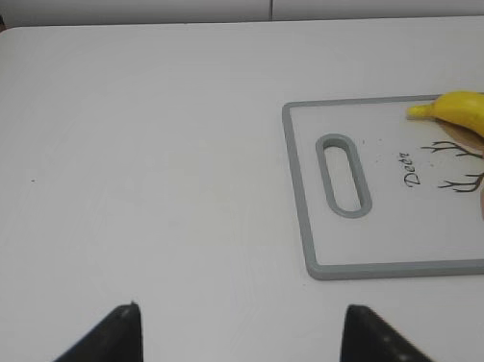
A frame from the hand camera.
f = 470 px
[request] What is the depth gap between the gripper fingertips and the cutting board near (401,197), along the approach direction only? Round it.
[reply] 0.31 meters more.
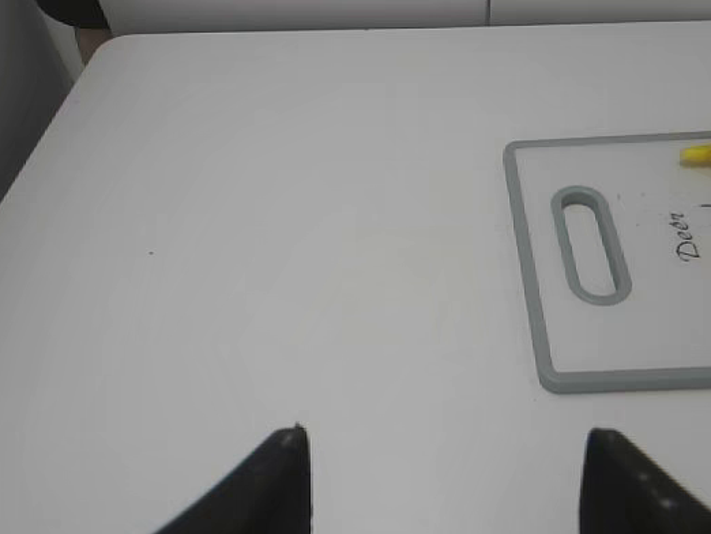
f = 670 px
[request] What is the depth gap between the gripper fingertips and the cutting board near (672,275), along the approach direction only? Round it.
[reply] 0.31 meters more.
